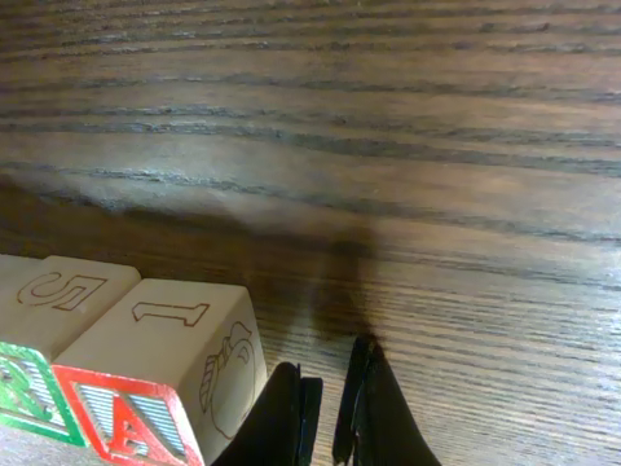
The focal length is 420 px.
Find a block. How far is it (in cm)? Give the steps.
Position in the image: (44, 306)
Edges: (1, 422), (56, 256)
Size in the image = √((56 - 1)² + (422 - 256)²) = 175 px
True size ≈ 4.1 cm
Distance = focal length · true size / size in the image = 420 · 4.1 / 175 = 9.8 cm
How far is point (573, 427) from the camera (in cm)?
8.8
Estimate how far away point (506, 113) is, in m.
0.07
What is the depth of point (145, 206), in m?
0.10
